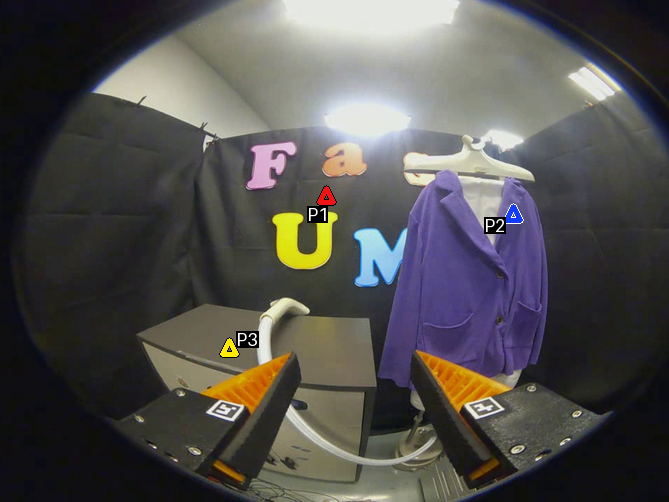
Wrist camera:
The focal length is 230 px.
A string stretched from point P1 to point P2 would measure 0.85 m.
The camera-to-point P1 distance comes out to 1.09 m.
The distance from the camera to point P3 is 0.39 m.
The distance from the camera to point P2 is 0.41 m.
